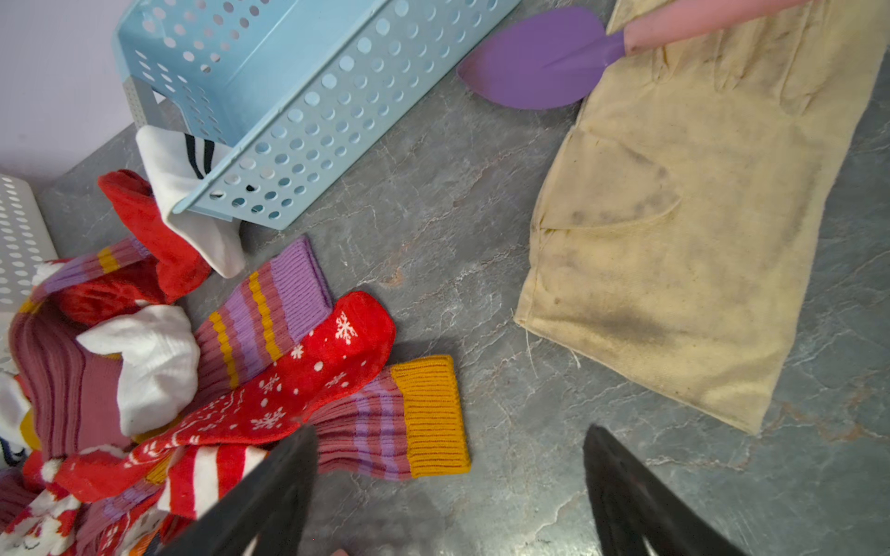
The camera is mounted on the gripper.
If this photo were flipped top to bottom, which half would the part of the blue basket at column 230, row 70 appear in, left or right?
left
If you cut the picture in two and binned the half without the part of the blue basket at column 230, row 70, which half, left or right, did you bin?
right
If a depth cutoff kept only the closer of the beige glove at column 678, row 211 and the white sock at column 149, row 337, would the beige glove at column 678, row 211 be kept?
yes
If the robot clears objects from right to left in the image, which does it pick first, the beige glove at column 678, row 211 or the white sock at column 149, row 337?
the beige glove
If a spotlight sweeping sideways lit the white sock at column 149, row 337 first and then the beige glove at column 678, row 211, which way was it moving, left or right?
right
